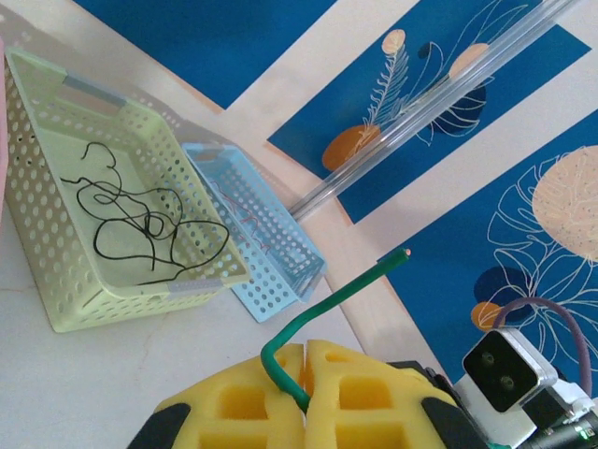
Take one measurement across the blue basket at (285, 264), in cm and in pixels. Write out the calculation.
Physical span ~ 27.5 cm
Edges: (182, 146), (297, 299)
Apparent span = sqrt((297 - 182)**2 + (299 - 146)**2) = 191 px
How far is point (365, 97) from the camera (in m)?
0.78
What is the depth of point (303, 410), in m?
0.06
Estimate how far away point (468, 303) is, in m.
0.75
